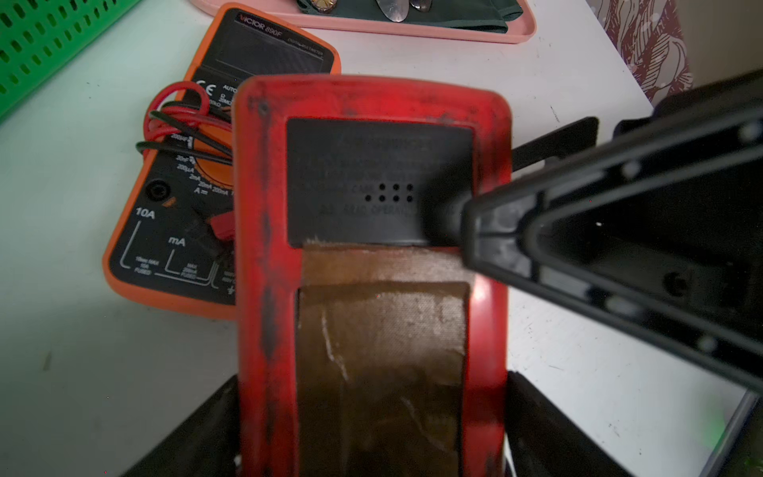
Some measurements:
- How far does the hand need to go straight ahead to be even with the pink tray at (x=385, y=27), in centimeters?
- 24.6 centimeters
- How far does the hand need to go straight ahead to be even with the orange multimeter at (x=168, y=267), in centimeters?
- 3.9 centimeters
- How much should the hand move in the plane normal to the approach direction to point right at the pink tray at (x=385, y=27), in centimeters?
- Right 0.9 centimeters, up 13.6 centimeters
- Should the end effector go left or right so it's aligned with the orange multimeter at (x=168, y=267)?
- Left
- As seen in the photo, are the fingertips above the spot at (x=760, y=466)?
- Yes
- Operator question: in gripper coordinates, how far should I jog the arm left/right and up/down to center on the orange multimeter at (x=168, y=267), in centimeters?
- Left 9.4 centimeters, up 2.0 centimeters
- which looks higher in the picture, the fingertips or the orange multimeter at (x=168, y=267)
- The orange multimeter at (x=168, y=267)
